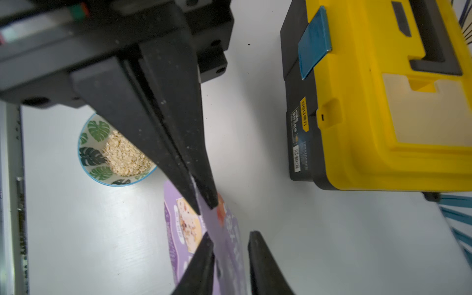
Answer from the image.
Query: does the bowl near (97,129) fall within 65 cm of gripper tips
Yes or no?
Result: yes
